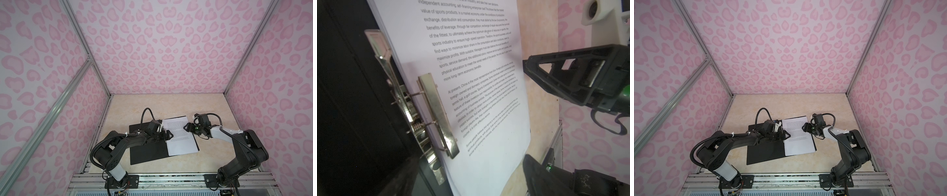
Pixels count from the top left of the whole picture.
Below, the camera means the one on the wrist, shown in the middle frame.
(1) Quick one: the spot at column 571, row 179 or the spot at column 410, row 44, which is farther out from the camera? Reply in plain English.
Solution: The spot at column 571, row 179.
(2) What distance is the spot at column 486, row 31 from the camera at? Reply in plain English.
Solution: It's about 6 inches away.
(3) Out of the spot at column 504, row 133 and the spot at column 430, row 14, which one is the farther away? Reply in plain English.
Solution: The spot at column 504, row 133 is further away.
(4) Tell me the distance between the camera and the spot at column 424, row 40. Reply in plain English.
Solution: The spot at column 424, row 40 sits about 4 inches away.
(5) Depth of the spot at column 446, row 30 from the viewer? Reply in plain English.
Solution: I'd say 4 inches.
